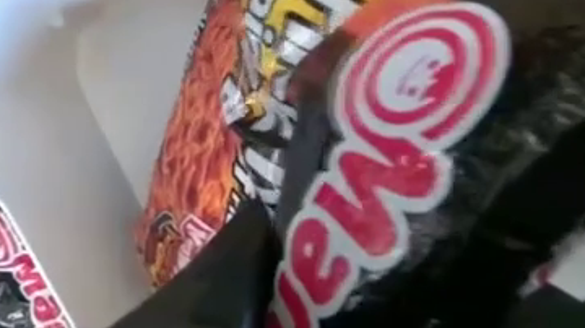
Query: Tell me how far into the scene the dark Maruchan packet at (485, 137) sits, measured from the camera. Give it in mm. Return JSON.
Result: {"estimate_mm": 60}
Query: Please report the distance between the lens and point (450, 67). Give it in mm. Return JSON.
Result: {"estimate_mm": 63}
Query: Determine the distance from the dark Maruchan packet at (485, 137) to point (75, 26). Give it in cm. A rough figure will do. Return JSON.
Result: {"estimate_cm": 15}
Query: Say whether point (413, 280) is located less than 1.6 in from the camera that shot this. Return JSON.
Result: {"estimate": false}
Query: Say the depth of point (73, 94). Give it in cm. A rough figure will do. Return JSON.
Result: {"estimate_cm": 17}
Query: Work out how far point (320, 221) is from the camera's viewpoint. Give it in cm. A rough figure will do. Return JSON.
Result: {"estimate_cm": 7}
